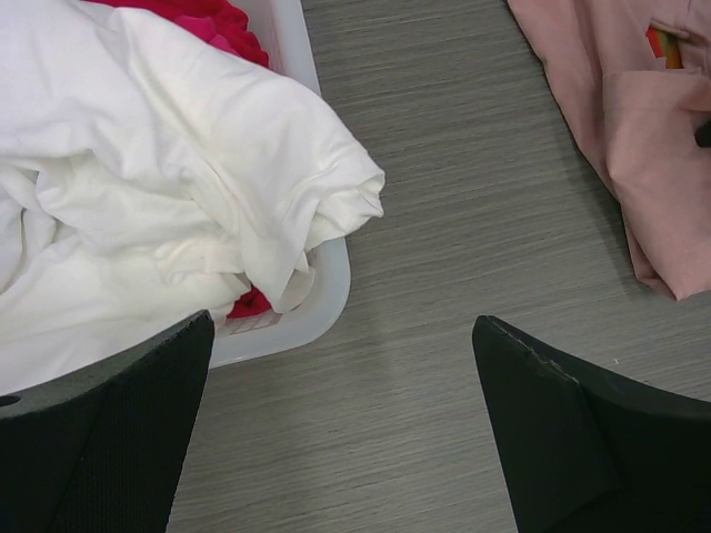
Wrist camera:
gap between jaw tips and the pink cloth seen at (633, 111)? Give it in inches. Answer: 12.3 in
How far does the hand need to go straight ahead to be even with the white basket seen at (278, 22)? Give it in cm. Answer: 19.2 cm
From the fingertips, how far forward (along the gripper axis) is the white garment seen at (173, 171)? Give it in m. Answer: 0.086 m
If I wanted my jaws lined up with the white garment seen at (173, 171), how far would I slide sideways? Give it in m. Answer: Left by 0.082 m
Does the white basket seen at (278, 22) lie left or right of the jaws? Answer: Left
